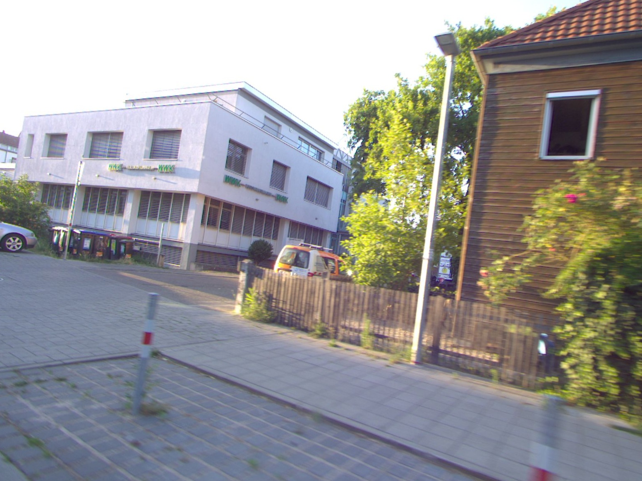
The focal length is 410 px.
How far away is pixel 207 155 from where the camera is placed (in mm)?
22571

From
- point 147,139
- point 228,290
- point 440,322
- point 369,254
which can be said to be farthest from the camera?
point 147,139

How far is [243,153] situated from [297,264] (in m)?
13.4

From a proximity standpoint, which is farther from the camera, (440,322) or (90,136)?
(90,136)

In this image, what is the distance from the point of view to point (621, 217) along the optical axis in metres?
5.19

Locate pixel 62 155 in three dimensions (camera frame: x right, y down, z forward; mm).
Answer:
(-18131, -5770, 30359)

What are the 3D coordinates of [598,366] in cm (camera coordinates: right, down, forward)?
(341, 149, 475)

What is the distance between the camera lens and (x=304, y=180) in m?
30.3

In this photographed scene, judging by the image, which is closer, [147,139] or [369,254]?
[369,254]

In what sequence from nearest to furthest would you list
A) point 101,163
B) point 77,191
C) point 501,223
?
point 501,223
point 101,163
point 77,191

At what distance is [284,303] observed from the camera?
25.7ft

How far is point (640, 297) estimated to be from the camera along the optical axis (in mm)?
4728

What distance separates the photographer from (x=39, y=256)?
557 inches

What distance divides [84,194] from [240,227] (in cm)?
1163

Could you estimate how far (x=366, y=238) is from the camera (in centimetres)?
1138

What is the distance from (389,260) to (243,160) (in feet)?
53.2

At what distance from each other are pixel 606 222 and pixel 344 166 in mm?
33272

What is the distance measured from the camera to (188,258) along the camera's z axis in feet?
74.5

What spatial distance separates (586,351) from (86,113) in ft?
104

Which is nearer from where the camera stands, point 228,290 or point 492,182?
point 492,182

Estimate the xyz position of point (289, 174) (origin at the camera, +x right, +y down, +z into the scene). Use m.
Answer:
(-2.13, -4.44, 28.86)

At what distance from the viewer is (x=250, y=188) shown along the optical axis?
25.5 metres

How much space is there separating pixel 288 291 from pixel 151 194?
20.4 meters
